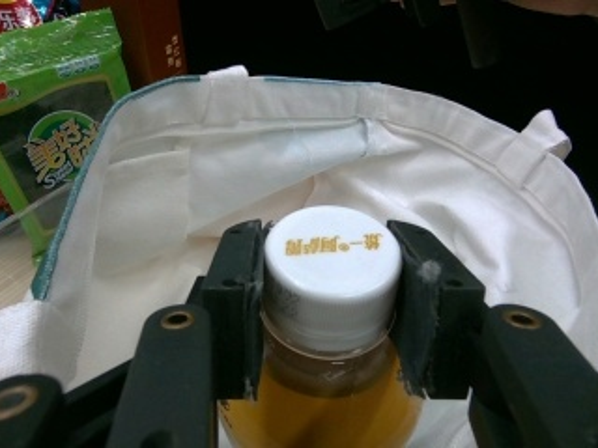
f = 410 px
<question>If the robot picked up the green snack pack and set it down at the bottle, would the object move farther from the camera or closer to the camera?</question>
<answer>Closer.</answer>
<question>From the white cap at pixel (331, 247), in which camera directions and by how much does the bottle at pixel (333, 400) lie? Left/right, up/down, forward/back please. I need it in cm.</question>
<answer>0.0 cm right, 3.3 cm down, 0.2 cm back.</answer>
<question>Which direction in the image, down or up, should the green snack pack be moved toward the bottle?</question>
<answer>Down.</answer>
